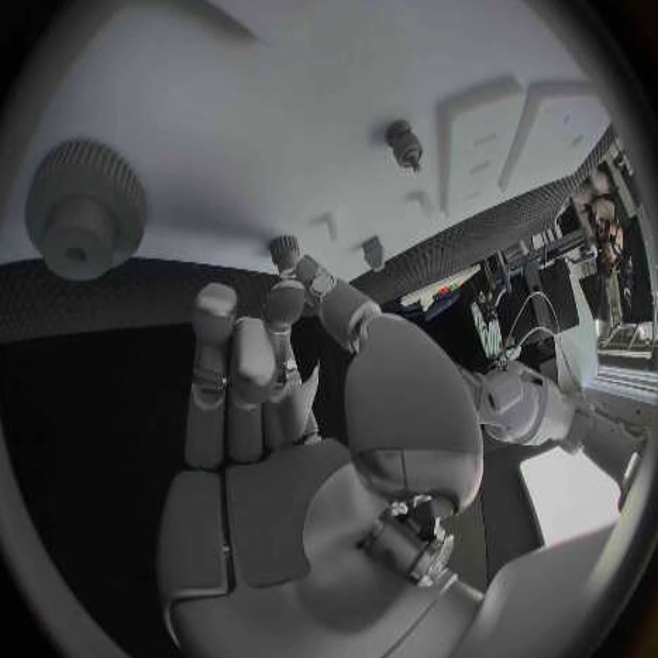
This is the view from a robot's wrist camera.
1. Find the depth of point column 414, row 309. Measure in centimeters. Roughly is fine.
It's roughly 171 cm from the lens.
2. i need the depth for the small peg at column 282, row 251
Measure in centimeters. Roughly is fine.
Roughly 12 cm from the viewpoint.
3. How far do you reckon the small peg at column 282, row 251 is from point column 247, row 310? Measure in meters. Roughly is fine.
roughly 0.16 m
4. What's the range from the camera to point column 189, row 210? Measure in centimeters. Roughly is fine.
7 cm, roughly.
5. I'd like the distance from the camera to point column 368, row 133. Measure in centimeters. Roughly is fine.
Estimated at 7 cm.
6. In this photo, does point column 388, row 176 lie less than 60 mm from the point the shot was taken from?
No
